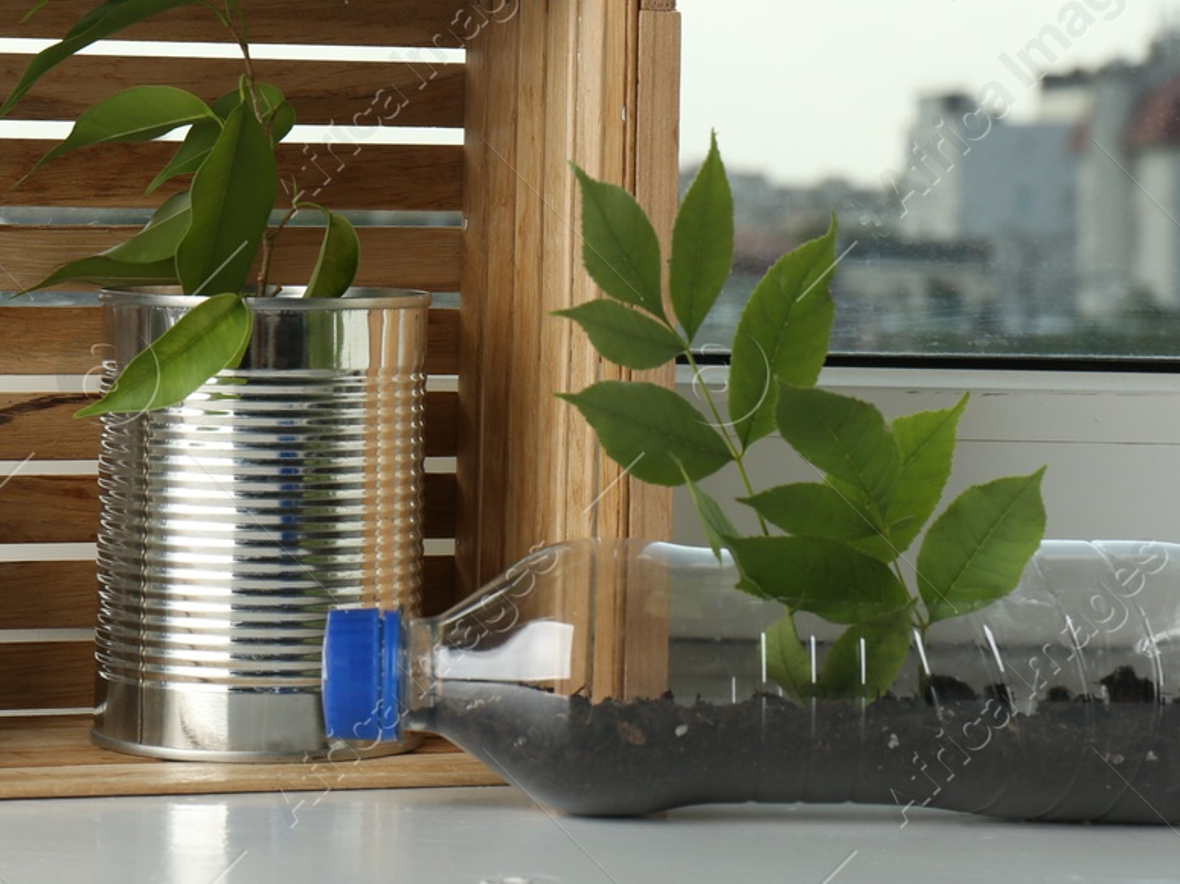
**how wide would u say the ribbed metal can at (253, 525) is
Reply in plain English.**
Close to 7.9 centimeters.

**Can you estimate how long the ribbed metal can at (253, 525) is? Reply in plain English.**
Roughly 11.5 centimeters.

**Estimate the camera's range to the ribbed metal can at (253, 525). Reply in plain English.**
That's 75.6 centimeters.

